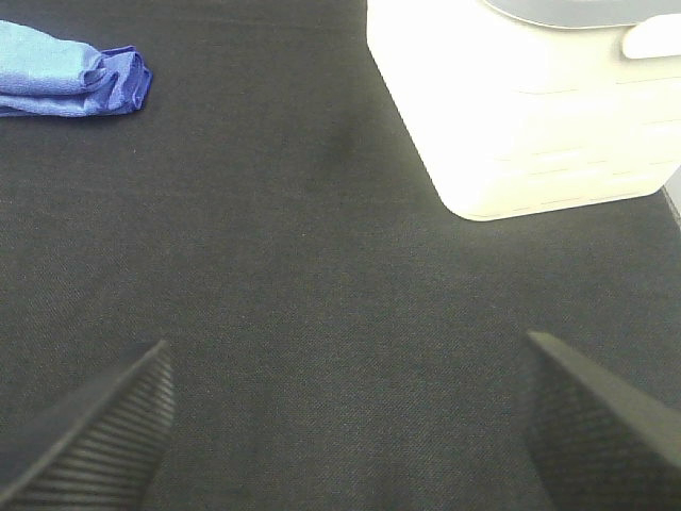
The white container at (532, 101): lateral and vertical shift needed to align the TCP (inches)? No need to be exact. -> Right by 5 inches / up by 1 inch
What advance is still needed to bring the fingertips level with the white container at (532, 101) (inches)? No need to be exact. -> 9 inches
